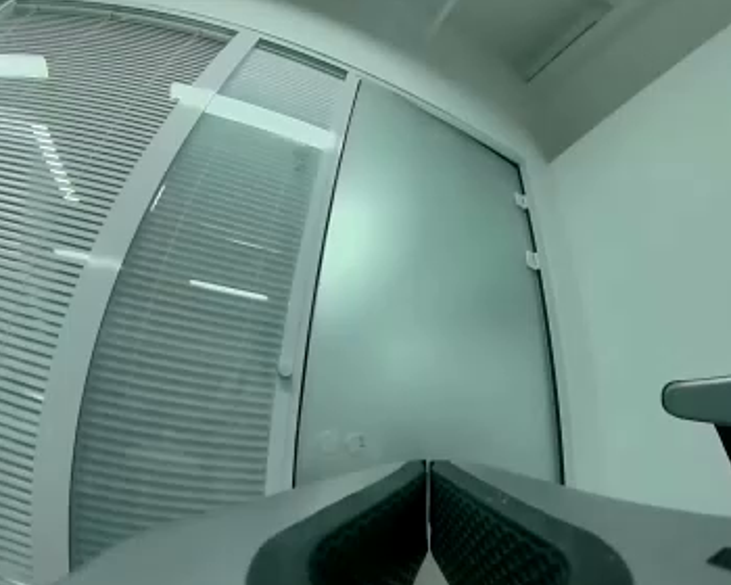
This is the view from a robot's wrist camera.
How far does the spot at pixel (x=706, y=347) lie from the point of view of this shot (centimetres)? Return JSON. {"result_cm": 63.1}
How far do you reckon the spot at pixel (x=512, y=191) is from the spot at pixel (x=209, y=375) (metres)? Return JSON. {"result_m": 1.266}
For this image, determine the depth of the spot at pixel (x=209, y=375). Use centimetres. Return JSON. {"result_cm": 58.8}
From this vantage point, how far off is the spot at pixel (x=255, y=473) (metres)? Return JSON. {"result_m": 0.544}
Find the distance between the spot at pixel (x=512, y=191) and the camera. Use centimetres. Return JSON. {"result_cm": 121.9}
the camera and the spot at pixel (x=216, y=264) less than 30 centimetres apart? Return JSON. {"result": false}
